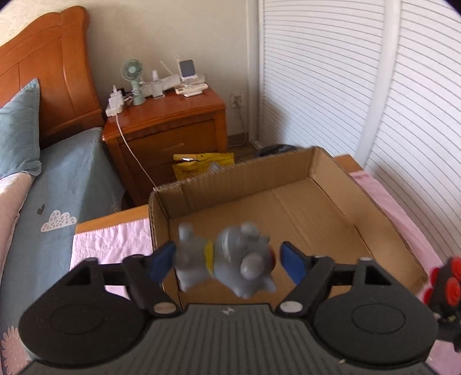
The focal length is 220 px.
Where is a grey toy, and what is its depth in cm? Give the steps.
Pixel: (241, 258)
Endpoints: (174, 261), (275, 260)
Size in pixels = sqrt((275 - 174)^2 + (261 - 260)^2) = 101 px
Real size ≈ 6.0 cm
Depth = focal length * real size / size in pixels = 220 * 6.0 / 101 = 13.1 cm
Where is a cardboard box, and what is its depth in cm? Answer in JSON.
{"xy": [298, 197], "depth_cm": 31.6}
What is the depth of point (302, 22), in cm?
59.6
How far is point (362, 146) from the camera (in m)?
0.547
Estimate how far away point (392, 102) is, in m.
0.392
